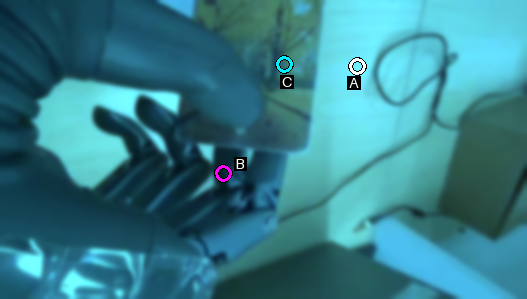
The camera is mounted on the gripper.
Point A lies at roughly 16.1 in from the camera.
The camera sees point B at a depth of 5.3 in.
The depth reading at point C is 4.7 in.
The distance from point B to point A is 12.9 in.
